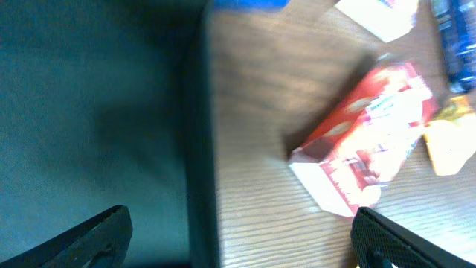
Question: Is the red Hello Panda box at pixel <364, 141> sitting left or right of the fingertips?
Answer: right

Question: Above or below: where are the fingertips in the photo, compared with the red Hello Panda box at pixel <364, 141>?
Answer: below

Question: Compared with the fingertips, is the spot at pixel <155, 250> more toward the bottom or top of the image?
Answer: bottom

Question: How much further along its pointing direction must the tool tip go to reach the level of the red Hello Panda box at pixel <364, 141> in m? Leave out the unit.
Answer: 0.091

